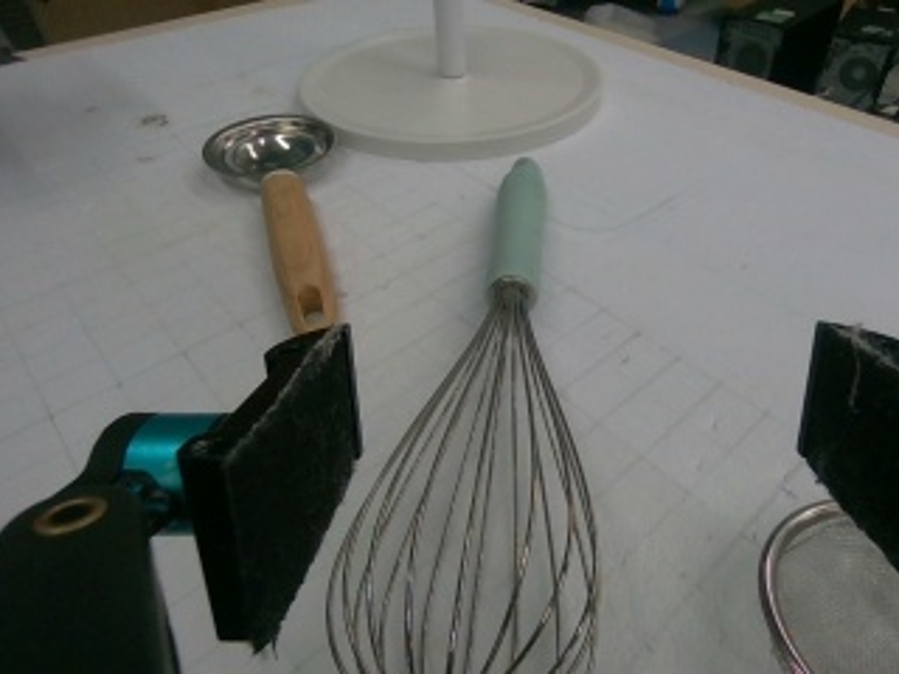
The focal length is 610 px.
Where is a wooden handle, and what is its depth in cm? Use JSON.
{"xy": [296, 231], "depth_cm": 27.1}
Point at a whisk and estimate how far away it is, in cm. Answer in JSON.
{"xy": [464, 574], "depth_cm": 17.7}
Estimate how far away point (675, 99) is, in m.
0.421
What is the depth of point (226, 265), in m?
0.283
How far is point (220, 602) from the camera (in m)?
0.065
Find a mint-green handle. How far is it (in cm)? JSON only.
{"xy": [523, 186], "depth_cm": 29.6}
